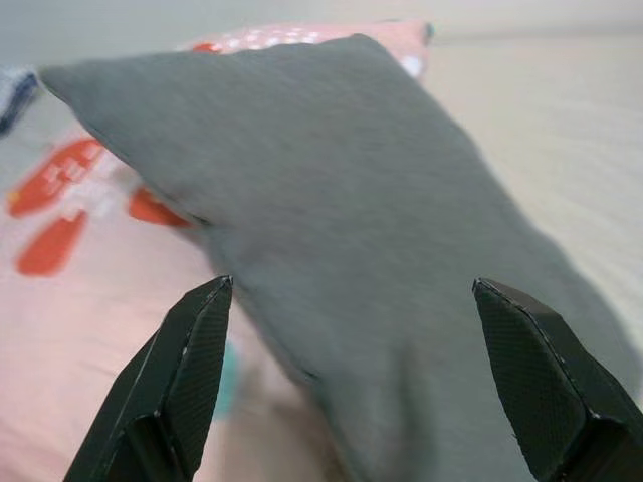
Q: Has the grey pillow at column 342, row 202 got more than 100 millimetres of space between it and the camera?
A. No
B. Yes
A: B.
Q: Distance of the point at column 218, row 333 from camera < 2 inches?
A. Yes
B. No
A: B.
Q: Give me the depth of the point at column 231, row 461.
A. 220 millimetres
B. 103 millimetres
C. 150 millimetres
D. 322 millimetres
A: A.
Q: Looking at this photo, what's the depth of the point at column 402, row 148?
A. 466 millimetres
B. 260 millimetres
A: B.
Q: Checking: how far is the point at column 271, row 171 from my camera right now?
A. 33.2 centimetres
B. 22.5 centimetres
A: B.
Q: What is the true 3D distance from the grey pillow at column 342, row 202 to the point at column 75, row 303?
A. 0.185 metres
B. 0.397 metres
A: A.
